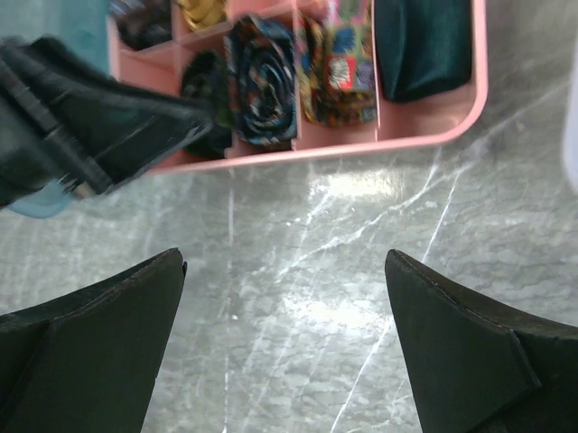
Query: How deep is the pink tray at <432, 121> relative to the fingertips, in the gripper's pointing direction in cm? Digits only.
Result: 16.1
Query: State the lateral offset of the pink tray at <432, 121> with respect to the gripper tips. Report lengths in cm. Digits only. Count right as positive.
Result: +11.4
